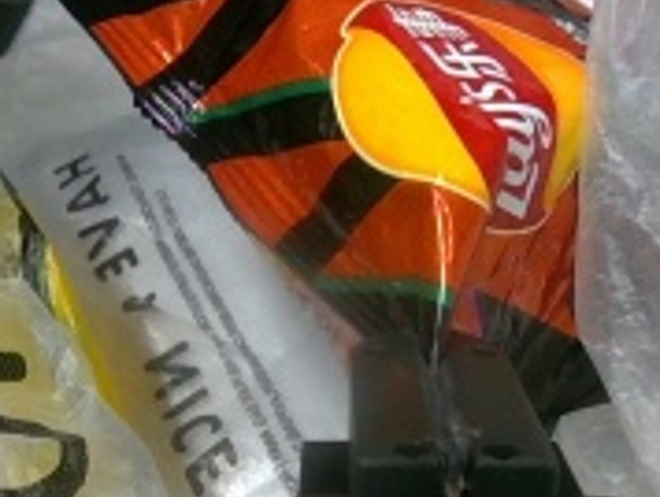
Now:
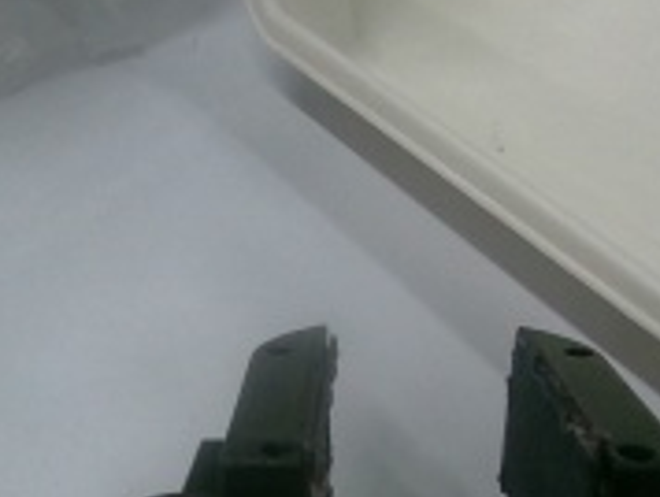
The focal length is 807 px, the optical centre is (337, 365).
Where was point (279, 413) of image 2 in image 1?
on the gripper
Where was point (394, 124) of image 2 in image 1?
out of view
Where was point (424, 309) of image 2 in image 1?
out of view
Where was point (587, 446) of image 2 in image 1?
on the gripper
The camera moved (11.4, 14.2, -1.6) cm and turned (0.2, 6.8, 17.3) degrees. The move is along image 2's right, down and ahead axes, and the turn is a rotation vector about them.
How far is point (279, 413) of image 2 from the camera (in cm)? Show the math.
Match in image 1: it moves with the camera, so can't triangulate
Depth ~ 8.3 cm
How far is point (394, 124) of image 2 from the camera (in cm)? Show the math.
Match in image 1: out of view, so can't triangulate
Depth ~ 15.3 cm
